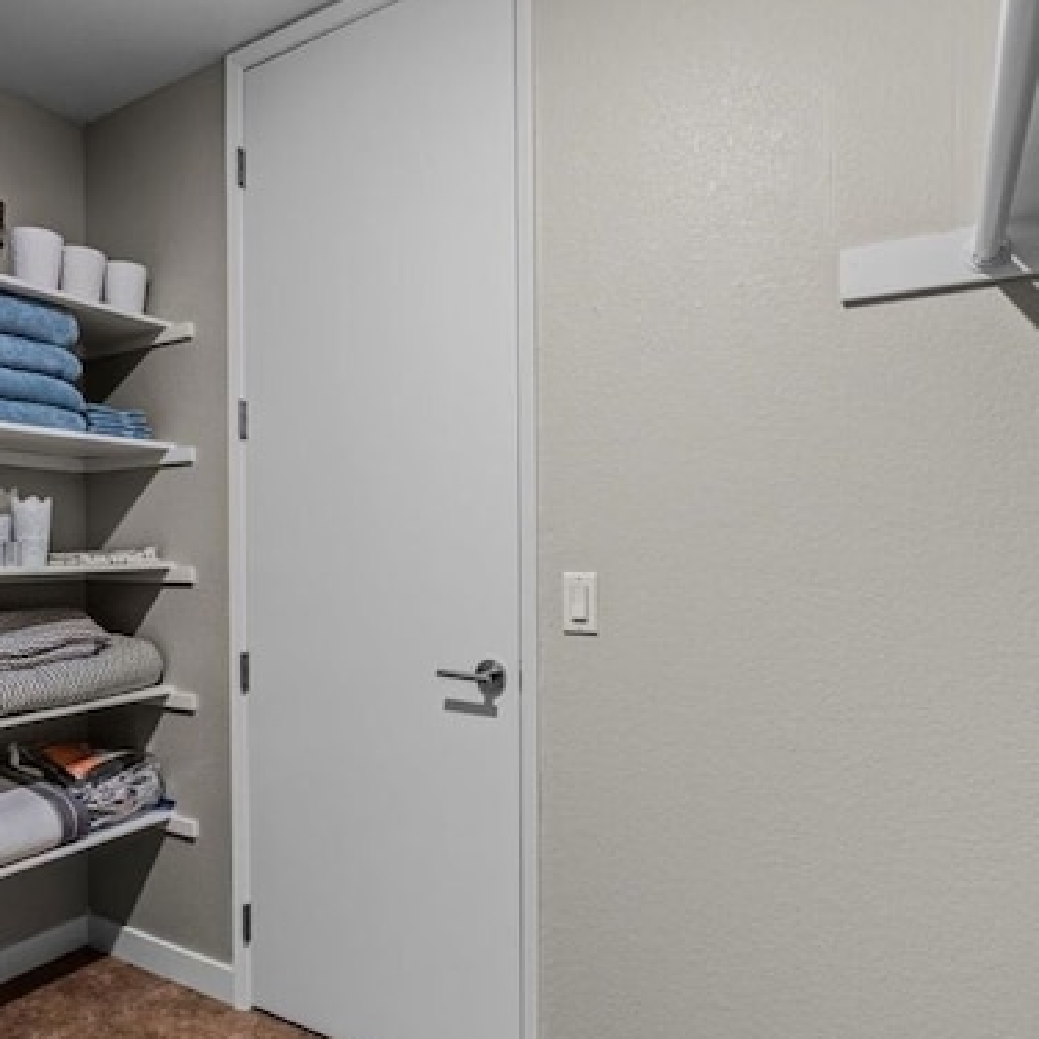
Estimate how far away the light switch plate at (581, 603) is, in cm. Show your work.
Endpoints: (579, 572), (579, 634)
Actual size ≈ 12.5 cm
Size in the image = 634 - 572 = 62 px
Focal length ≈ 860 px
Distance from the camera = focal length * actual size / size in the image = 860 * 12.5 / 62 = 173.4 cm
